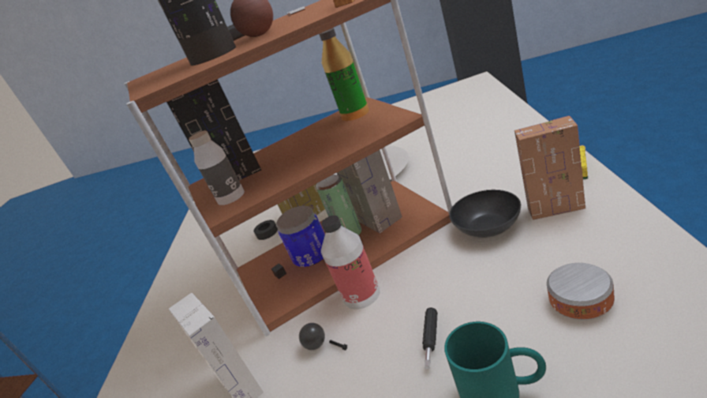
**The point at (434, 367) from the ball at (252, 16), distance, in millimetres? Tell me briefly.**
Straight line: 577 mm.

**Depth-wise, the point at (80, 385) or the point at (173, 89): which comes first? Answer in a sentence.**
The nearer one is the point at (173, 89).

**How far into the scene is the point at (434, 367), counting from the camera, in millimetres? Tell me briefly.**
Somewhere near 655 mm.

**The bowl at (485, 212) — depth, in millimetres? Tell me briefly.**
Looks like 906 mm.

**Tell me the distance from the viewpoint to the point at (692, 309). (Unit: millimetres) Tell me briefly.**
About 601 mm.

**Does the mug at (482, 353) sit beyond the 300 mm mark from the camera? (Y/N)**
Y.

